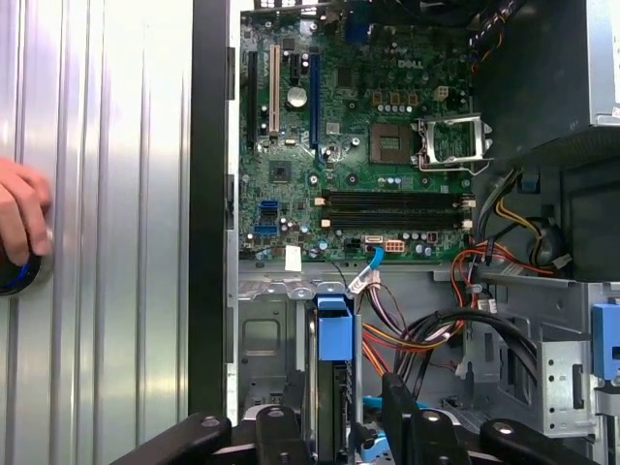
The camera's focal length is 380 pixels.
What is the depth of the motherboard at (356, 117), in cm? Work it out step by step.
True size ~ 24.0 cm
Opposite edges: (355, 259), (358, 19)
Size in pixels = sqrt((358 - 355)**2 + (259 - 19)**2) = 240 px
Depth = focal length * true size / size in pixels = 380 * 24.0 / 240 = 38.0 cm
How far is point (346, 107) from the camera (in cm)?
38.7
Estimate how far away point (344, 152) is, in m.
0.385
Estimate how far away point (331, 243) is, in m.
0.378
